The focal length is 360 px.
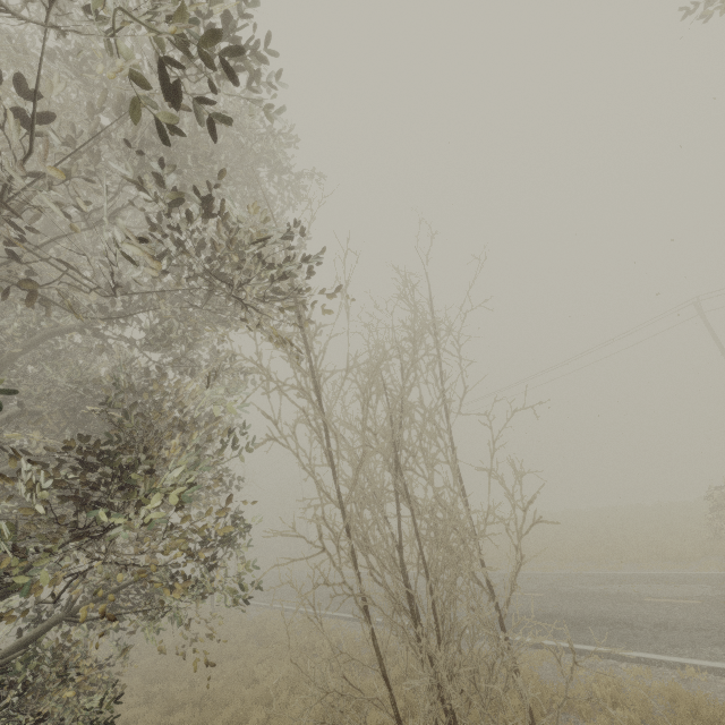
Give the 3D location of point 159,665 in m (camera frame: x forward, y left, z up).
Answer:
(15.61, 8.76, -13.05)

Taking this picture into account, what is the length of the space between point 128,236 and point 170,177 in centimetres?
68

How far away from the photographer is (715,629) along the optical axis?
9.66 meters

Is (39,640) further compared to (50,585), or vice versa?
(39,640)

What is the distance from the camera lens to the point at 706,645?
911cm

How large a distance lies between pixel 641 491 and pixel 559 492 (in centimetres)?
2214

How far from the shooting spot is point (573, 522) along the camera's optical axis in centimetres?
2823

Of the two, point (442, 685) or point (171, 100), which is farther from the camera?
point (442, 685)

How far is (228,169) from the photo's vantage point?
24.1 ft

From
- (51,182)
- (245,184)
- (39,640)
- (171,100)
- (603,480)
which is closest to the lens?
(171,100)

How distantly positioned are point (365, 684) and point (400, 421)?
25.9ft

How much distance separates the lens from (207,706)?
1130 cm

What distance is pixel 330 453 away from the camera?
677 cm

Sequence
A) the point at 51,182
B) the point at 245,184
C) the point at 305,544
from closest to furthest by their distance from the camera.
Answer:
1. the point at 51,182
2. the point at 245,184
3. the point at 305,544

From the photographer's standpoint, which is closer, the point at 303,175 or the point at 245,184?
the point at 245,184

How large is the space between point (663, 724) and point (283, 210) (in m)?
15.3

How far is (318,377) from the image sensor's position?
23.3 feet

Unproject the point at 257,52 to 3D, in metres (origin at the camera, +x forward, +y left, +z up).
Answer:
(4.15, 1.20, 3.55)

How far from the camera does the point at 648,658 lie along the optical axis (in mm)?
9180

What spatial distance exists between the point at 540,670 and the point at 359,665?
5.63 meters

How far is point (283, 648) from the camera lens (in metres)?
14.1
